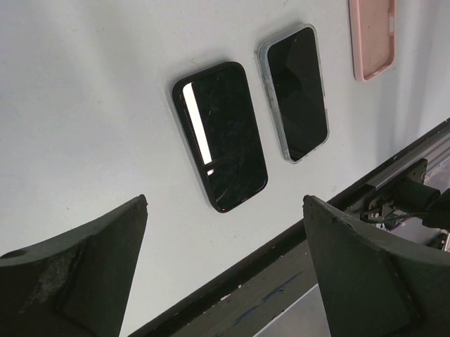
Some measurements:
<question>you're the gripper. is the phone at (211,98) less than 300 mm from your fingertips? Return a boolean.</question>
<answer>true</answer>
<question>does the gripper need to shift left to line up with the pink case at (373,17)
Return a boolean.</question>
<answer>false</answer>
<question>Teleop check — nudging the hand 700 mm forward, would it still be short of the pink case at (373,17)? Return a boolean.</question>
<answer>false</answer>
